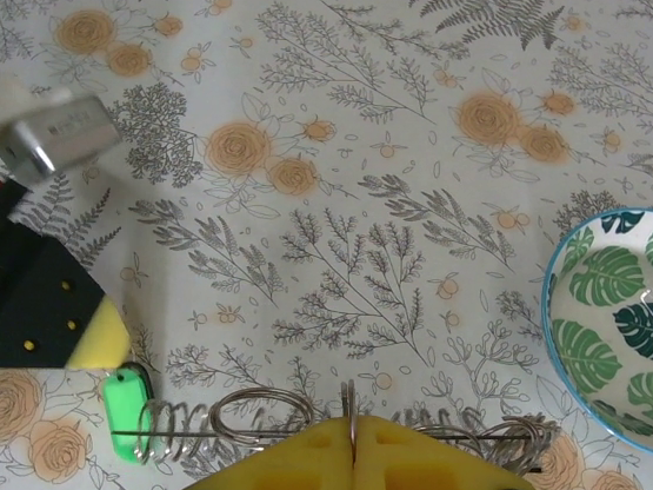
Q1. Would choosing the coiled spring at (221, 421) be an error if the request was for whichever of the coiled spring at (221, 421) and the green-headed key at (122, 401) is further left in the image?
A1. yes

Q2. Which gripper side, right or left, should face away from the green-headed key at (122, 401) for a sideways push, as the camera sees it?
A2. right

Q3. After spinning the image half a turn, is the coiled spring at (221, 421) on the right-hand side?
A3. yes

